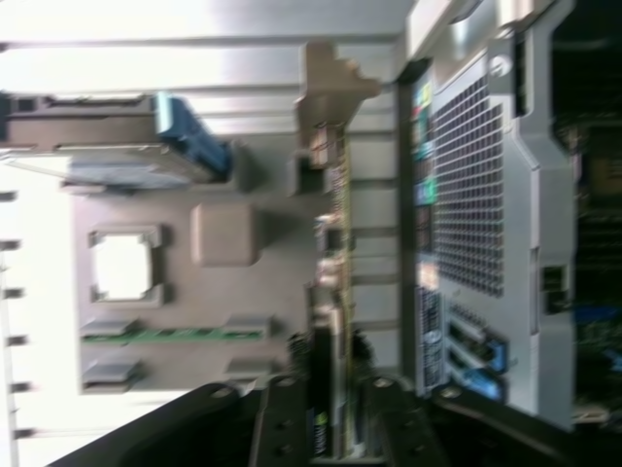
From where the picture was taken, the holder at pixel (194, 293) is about 31.5cm away.
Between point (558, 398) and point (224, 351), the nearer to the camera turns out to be point (558, 398).
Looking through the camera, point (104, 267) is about 29.5cm away.
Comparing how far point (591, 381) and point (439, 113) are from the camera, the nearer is point (439, 113).
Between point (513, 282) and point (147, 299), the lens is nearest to point (513, 282).
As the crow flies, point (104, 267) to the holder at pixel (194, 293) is 7.1cm.
